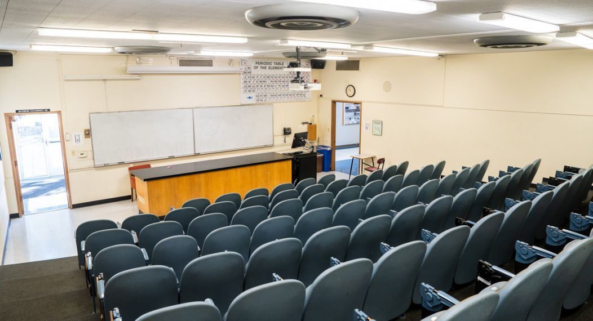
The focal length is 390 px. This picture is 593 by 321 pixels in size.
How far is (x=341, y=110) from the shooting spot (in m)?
15.1

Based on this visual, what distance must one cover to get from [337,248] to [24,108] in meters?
7.56

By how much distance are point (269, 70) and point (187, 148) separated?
10.4 feet

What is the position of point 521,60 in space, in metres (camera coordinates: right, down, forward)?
(4.47, -1.99, 7.72)

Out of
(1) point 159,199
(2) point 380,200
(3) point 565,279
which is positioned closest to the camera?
(3) point 565,279

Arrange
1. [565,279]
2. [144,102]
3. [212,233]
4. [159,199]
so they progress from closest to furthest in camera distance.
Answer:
[565,279] → [212,233] → [159,199] → [144,102]

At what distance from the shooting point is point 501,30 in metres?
4.55

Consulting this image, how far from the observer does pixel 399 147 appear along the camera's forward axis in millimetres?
10258

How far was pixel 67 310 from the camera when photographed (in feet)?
11.8

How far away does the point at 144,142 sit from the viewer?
923 cm

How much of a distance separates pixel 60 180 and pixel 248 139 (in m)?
5.27

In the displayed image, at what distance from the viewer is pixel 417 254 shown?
2678 millimetres

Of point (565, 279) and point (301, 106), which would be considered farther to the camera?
point (301, 106)

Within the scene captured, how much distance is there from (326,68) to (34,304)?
974 cm

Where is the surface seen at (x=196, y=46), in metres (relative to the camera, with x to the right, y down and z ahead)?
(-1.74, -1.98, 6.75)

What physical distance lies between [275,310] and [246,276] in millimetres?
841

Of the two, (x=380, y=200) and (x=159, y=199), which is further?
(x=159, y=199)

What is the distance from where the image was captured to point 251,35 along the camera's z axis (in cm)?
519

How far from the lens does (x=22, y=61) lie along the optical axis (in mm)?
7676

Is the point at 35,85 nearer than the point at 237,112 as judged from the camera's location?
Yes

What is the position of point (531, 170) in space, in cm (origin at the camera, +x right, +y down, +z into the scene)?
(362, 16, 598)

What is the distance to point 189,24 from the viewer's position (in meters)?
4.09

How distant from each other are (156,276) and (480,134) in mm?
7830
